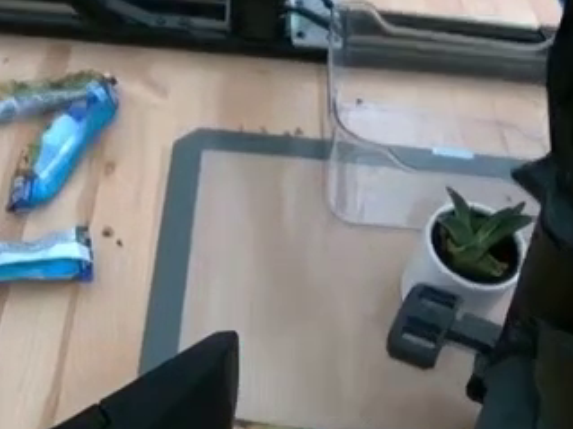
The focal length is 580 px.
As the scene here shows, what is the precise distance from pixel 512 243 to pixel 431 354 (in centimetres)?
12.0

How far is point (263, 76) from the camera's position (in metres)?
0.588

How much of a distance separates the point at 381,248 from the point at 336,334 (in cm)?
9.0

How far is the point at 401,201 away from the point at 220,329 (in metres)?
0.198

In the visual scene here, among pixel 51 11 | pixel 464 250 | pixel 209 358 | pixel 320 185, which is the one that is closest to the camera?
pixel 209 358

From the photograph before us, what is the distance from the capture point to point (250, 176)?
50.9cm

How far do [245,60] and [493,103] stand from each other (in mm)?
261

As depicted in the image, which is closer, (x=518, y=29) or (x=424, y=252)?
(x=424, y=252)

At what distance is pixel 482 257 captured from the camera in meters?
0.398

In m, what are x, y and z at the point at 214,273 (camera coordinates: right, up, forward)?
(-0.054, -0.046, 0.449)

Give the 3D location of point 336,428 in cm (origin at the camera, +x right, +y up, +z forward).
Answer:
(3.4, -14.6, 38.5)

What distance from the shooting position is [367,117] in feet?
1.872

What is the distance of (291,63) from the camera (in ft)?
1.983

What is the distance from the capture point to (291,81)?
1.933 feet

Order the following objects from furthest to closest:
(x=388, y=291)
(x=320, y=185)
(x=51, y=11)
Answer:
(x=51, y=11)
(x=320, y=185)
(x=388, y=291)

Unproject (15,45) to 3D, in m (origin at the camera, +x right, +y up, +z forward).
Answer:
(-0.252, 0.157, 0.574)

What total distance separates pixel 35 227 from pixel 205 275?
0.135m

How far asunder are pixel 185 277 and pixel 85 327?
7.9 cm

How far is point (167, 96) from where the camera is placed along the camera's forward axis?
55.7cm

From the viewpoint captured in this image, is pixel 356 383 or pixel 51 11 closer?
pixel 356 383

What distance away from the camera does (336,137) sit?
54.8 cm

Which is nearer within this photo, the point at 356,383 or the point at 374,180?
the point at 356,383

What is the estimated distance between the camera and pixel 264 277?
1.481 ft
